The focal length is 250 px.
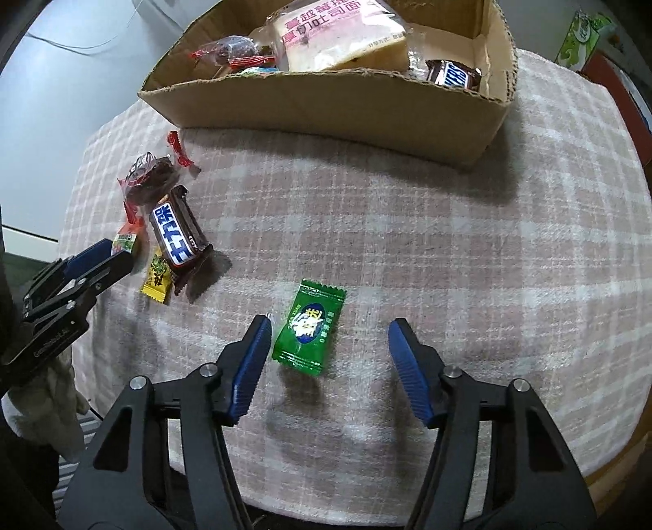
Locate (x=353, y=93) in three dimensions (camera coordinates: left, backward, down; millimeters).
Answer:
(-11, -92, -71)

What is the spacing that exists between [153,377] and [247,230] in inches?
5.69

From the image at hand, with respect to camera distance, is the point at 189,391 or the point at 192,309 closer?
the point at 189,391

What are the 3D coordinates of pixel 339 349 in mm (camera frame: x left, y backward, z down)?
(-7, -125, 47)

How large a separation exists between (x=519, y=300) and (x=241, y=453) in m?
0.198

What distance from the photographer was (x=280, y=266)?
0.141m

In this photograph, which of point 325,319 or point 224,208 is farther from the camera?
point 224,208

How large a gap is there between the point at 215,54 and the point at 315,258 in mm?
195

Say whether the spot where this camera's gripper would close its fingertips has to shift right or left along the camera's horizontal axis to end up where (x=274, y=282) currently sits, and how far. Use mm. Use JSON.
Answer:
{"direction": "left", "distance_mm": 31}

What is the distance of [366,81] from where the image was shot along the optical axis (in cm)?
8.1

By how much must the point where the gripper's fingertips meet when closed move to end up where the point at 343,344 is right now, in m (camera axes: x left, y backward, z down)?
(-0.007, 0.004, 0.008)

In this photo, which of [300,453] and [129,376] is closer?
[300,453]

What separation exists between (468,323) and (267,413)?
0.407 feet

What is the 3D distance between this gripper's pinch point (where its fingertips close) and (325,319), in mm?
11

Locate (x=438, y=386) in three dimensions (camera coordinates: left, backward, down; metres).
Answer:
(-0.036, -0.068, 0.042)

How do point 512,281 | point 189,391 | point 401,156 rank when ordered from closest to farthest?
point 189,391 → point 512,281 → point 401,156

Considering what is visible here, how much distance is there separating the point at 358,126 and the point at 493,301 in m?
0.118

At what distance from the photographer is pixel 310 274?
0.447 feet

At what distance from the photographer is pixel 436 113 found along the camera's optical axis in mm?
87

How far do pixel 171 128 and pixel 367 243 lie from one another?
8.74 inches

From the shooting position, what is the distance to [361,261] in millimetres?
132

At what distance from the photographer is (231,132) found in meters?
0.168

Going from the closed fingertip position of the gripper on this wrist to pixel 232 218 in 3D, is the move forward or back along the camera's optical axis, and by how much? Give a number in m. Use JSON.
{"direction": "forward", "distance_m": 0.025}

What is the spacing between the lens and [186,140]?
0.181m

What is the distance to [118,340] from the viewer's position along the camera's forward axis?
164 mm

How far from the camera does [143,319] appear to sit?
0.521ft

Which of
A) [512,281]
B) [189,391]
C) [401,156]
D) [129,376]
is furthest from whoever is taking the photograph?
[129,376]
